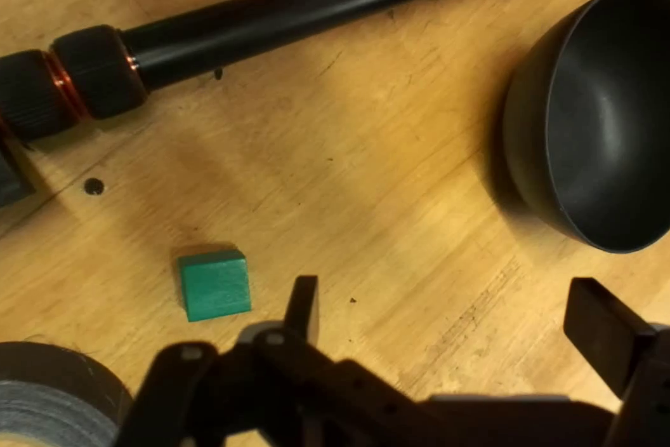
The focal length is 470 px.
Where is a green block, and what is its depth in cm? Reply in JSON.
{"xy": [217, 289], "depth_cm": 25.3}
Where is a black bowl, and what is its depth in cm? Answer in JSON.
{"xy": [629, 120], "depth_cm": 36.4}
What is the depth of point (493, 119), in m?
0.339
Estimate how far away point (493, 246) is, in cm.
35.6
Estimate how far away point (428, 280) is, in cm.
33.6
